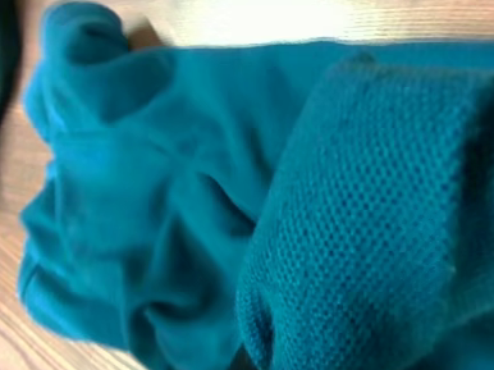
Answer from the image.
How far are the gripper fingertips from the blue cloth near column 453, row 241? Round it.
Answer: Around 5 centimeters to the blue cloth near column 453, row 241.
